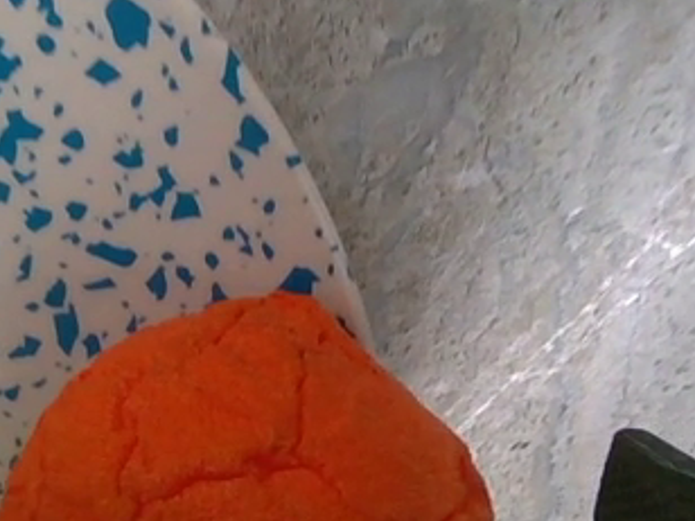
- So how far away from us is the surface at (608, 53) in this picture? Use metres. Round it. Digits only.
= 0.14
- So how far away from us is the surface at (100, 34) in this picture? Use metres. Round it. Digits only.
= 0.12
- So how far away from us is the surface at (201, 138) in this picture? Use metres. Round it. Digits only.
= 0.13
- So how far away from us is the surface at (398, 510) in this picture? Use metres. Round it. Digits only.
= 0.10
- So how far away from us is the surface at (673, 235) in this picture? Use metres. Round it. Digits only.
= 0.15
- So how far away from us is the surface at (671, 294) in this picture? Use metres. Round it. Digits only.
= 0.15
